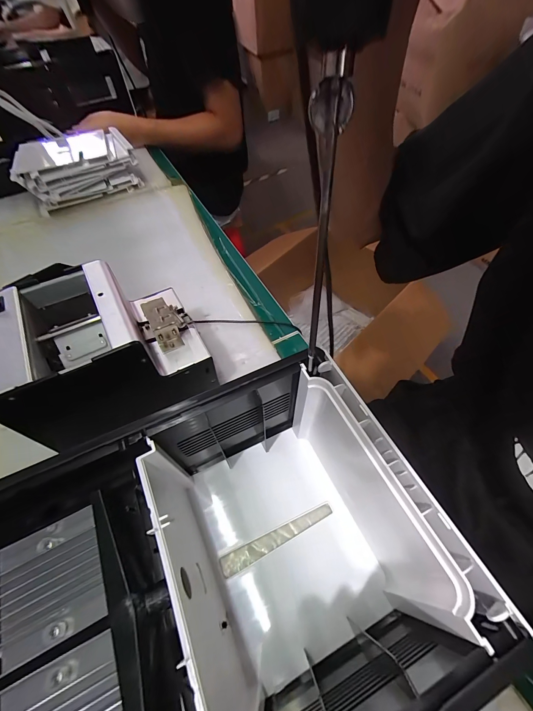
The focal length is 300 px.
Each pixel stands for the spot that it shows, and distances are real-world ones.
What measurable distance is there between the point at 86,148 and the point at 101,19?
570mm

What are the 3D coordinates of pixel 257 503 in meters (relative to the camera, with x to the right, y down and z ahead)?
(-0.009, 0.152, 0.300)

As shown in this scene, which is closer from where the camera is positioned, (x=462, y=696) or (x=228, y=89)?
(x=462, y=696)

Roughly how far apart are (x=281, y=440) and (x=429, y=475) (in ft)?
0.577

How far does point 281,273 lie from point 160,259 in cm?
59.8

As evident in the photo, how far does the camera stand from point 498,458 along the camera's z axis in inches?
10.79

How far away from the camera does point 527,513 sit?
0.860 feet

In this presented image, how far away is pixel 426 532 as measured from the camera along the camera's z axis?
0.575 feet

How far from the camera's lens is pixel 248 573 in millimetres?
267

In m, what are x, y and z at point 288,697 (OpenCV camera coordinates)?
(0.017, 0.257, 0.215)

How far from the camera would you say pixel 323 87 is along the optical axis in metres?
0.125

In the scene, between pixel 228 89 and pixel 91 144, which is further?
pixel 228 89

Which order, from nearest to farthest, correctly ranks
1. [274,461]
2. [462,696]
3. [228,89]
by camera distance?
[462,696] < [274,461] < [228,89]

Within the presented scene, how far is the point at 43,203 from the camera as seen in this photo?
590 millimetres

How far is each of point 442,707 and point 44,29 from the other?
2.789 metres

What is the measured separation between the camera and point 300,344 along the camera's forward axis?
0.424m

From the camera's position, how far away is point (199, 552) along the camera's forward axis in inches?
10.81

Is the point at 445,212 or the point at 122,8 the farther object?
the point at 122,8

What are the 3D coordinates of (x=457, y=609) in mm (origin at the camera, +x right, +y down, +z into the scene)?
(102, 136, 155)

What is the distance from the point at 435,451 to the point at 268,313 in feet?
0.929

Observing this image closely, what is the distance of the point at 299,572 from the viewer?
10.45 inches

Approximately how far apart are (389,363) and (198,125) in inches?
30.85

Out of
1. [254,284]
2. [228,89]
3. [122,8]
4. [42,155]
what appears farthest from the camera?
[122,8]
